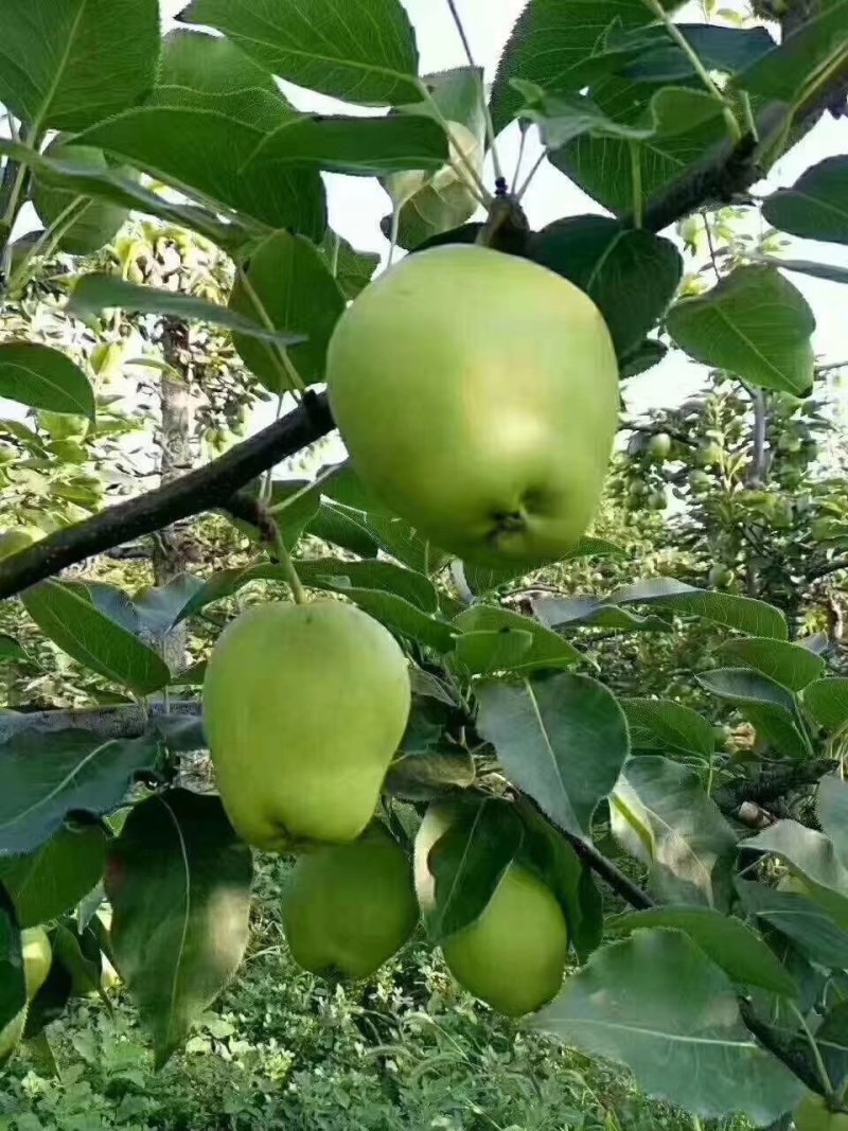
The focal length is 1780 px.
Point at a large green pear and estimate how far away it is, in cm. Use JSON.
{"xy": [478, 402], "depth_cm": 46.7}
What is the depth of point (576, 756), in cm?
64.1
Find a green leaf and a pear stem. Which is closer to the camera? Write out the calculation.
Green leaf: at (179, 909), depth: about 68.5 cm
Pear stem: at (288, 568), depth: about 60.2 cm
Depths: 60.2 < 68.5
Answer: pear stem
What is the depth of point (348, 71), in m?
0.544
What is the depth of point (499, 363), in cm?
47.0
